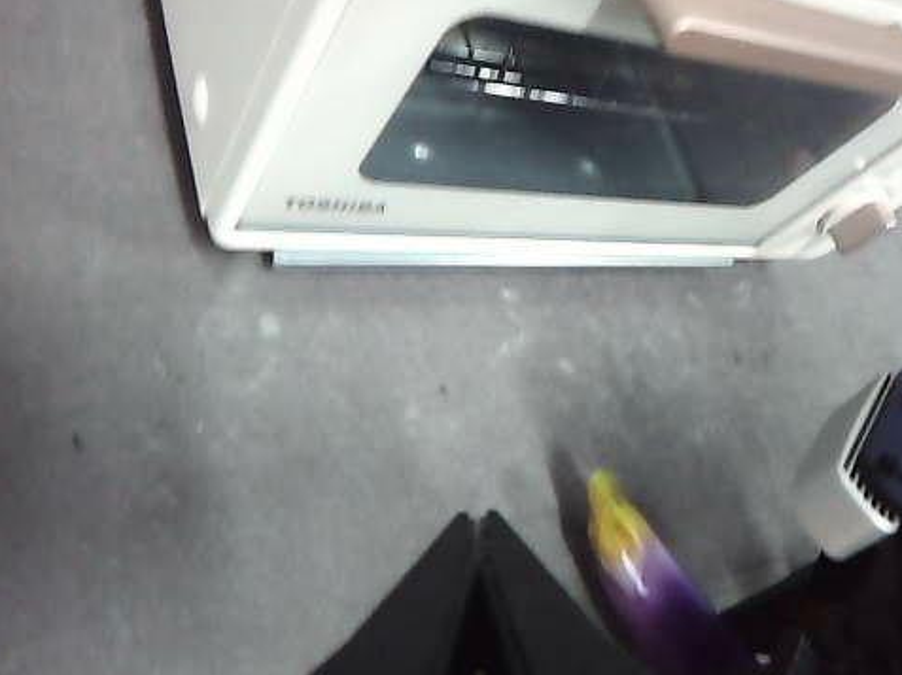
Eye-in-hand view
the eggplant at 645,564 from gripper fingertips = 22.6 centimetres
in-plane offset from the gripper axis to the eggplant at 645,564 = right by 6.3 centimetres, then down by 13.1 centimetres
